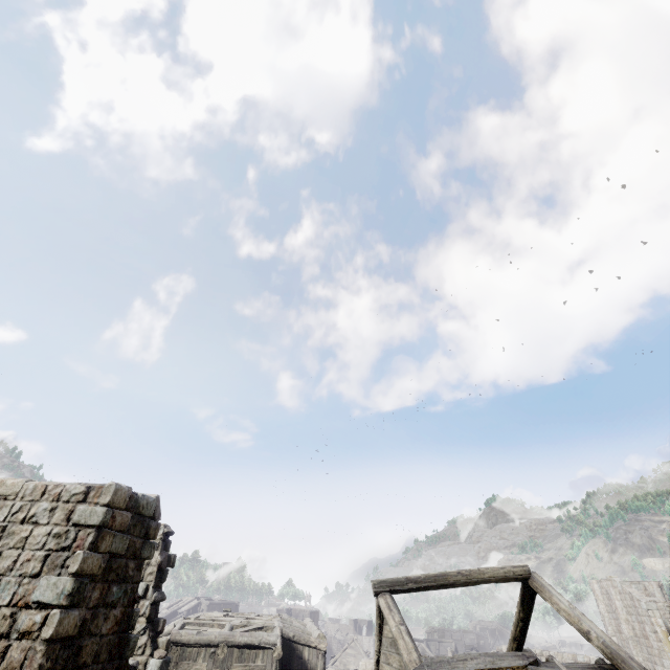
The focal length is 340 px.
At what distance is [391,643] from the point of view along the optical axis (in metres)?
9.61

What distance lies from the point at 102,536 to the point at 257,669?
12.0m

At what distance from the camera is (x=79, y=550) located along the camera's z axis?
6.28 m

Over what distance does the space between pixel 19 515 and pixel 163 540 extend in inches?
224

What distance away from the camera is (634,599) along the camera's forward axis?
27422 millimetres

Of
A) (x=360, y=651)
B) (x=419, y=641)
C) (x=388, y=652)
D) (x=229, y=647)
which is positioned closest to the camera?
(x=388, y=652)

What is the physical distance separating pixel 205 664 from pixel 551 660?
12904 millimetres

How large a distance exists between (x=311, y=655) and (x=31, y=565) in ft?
49.7

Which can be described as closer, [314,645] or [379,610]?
[379,610]

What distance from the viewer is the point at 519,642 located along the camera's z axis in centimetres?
1117

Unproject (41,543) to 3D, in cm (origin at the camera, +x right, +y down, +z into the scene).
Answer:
(-563, 400, 642)

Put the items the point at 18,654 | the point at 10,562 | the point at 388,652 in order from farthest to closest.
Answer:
the point at 388,652
the point at 10,562
the point at 18,654

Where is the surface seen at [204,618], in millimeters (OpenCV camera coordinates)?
(-6954, 15110, 17875)

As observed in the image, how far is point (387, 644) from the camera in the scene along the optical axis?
9.98m

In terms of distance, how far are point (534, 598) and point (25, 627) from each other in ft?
43.1

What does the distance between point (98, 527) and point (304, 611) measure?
7608cm

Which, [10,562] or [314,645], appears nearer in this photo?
[10,562]

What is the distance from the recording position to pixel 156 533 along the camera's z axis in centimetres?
806

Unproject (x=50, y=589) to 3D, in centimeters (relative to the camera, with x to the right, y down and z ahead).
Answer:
(-499, 448, 589)

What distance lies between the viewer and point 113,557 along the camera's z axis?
22.5ft

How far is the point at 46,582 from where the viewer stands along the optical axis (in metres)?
5.96

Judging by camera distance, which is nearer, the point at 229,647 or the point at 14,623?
the point at 14,623

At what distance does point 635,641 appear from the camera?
28.1 metres
